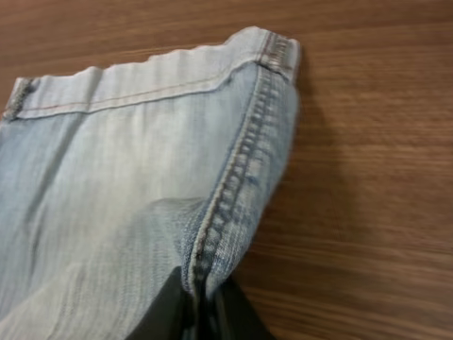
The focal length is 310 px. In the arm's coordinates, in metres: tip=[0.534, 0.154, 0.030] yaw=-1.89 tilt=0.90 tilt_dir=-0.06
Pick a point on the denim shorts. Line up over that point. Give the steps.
Denim shorts: at (126, 178)
Spot straight below the gripper: (233, 288)
Gap right in the picture ≈ -0.056 m
Gap up in the picture ≈ 0.054 m
Picture right, in the arm's axes = (cos(yaw), sin(yaw)) = (cos(-1.89), sin(-1.89)) = (-0.314, -0.949)
Picture up, in the arm's axes = (-sin(yaw), cos(yaw)) = (0.949, -0.314)
Move = gap right × picture right + gap up × picture up = -0.056 × (-0.314, -0.949) + 0.054 × (0.949, -0.314) = (0.069, 0.036) m
Goal = tip + move = (0.534, 0.154) + (0.069, 0.036) = (0.603, 0.190) m
Distance to move = √(0.069² + 0.036²) = 0.078 m
Already lined up (within 0.02 m)? 0.078 ≥ 0.02, so no
